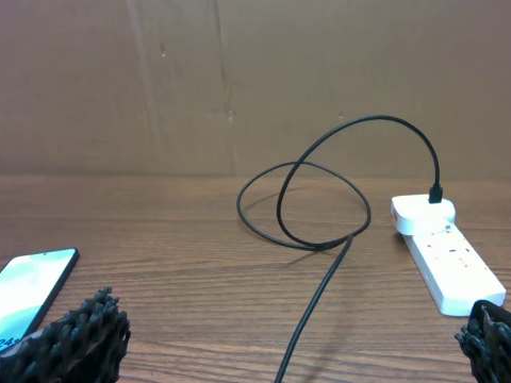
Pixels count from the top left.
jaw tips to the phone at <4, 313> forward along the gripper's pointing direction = 18.1 centimetres
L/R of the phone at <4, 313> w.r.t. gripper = left
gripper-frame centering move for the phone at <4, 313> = left: 29.2 centimetres and down: 17.8 centimetres
